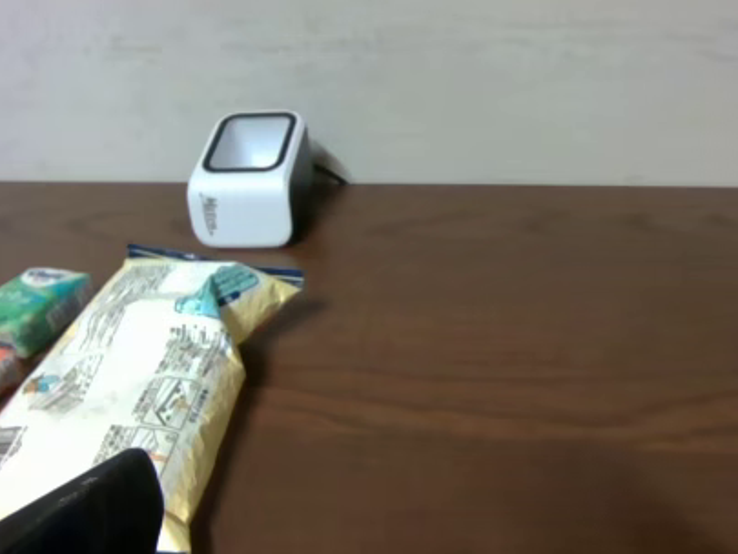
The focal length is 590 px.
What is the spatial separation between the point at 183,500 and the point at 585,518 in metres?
0.184

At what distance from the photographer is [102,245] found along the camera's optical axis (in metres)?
0.562

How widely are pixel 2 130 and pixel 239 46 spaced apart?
30.1 centimetres

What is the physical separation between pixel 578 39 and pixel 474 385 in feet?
1.121

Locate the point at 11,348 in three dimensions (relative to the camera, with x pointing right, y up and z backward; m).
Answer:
(-0.227, -0.046, -0.411)

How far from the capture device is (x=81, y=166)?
69.7cm

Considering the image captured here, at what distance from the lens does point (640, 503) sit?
0.865 feet

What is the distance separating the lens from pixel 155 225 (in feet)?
1.935

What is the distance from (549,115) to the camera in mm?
547

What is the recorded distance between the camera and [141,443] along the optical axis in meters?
0.288

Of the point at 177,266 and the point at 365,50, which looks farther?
the point at 365,50

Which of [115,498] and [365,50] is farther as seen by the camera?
[365,50]

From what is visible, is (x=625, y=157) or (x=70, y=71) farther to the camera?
(x=70, y=71)

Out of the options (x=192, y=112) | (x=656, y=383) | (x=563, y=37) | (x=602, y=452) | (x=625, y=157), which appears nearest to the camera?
(x=602, y=452)

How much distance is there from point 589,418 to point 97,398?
257 millimetres

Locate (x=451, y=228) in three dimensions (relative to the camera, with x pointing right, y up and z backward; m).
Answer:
(0.075, 0.043, -0.523)

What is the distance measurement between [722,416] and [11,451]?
358 mm

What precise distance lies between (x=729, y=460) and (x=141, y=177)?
2.061ft

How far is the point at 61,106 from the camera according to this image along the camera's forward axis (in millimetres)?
663

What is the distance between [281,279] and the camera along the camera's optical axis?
0.398 metres

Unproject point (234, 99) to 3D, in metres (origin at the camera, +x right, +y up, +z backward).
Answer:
(-0.132, 0.177, -0.613)

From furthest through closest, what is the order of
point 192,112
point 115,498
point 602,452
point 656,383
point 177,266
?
point 192,112
point 177,266
point 656,383
point 602,452
point 115,498

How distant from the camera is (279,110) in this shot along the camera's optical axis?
1.995 feet
